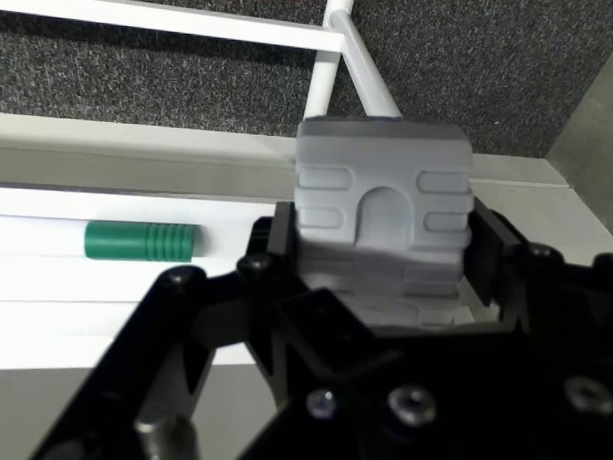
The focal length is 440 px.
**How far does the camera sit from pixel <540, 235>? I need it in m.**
In camera coordinates, pixel <540, 235> has a depth of 0.846 m.

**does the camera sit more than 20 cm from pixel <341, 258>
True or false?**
false

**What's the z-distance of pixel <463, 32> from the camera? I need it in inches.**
The distance between the lens and pixel <463, 32> is 32.5 in.

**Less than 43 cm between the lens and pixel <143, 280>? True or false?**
true

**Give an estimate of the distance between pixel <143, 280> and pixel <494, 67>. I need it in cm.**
The 3D distance between pixel <143, 280> and pixel <494, 67> comes to 88.4 cm.

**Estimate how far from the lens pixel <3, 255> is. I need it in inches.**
The range from the camera to pixel <3, 255> is 7.3 in.

